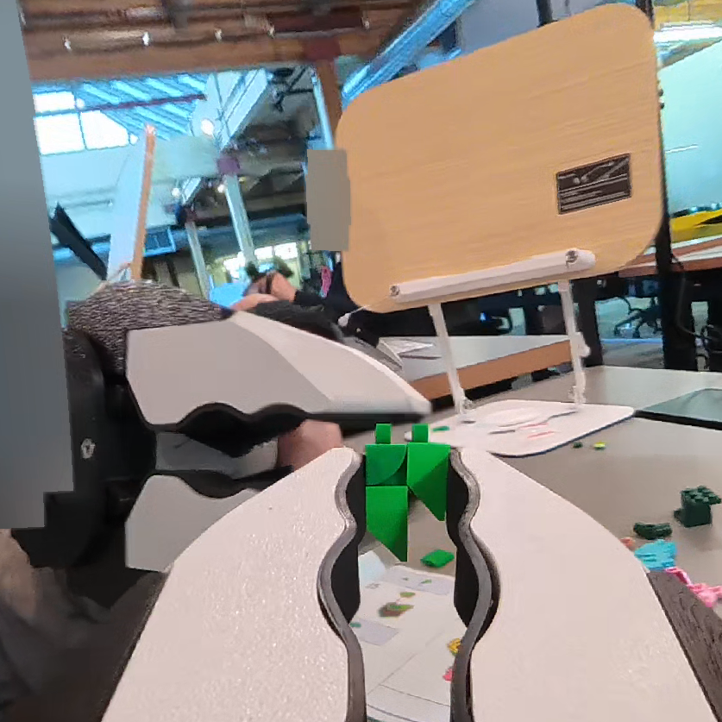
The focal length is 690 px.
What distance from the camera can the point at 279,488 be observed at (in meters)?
0.111

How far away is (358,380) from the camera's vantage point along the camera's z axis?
159 millimetres

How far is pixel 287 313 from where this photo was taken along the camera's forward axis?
21.6 cm

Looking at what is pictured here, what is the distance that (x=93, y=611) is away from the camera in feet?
0.909

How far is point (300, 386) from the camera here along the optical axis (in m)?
0.162

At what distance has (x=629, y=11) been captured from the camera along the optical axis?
2.240 ft
